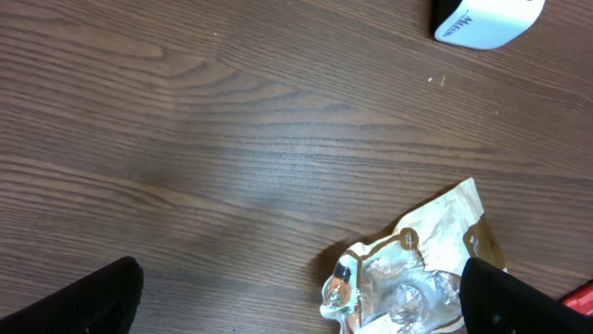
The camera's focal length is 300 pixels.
Splitting the image down the middle, would the right piece hold more or less of the bag seen at (418, 277) than the left piece?
More.
If you stood beside the camera facing the same way as the lens, which side is the bag seen at (418, 277) on, right or left?
Right.
